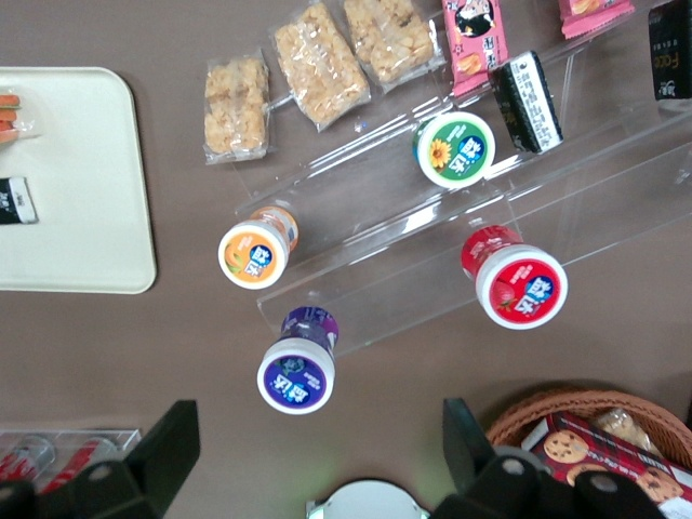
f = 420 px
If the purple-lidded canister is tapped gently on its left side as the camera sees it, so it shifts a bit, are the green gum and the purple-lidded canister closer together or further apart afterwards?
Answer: closer together
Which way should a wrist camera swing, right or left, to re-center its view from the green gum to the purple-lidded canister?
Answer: left
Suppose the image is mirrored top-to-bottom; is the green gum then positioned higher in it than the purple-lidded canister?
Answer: no
